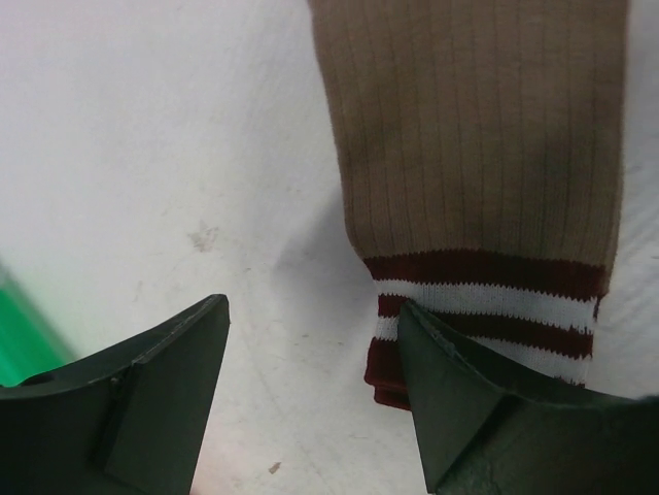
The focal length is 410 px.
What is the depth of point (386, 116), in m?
0.131
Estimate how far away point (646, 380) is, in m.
0.123
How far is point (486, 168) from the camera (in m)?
0.120
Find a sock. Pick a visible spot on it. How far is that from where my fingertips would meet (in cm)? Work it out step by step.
Where the fingertips would meet: pixel (313, 299), depth ≈ 14.9 cm
Sock: pixel (477, 108), depth ≈ 11.8 cm
Ahead = object depth − fingertip depth = 11.8 − 14.9 = -3.1 cm
Right of the fingertips ≈ 4.9 cm
Down from the fingertips ≈ -5.9 cm
Distance = √(ahead² + right² + down²) = √((-3.1)² + 4.9² + (-5.9)²) = 8.3 cm
